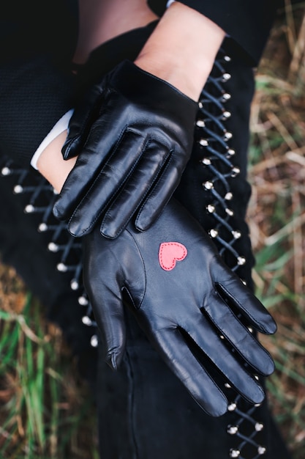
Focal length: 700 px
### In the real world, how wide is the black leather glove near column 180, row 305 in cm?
about 11.4 cm

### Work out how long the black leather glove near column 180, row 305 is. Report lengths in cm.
about 17.9 cm

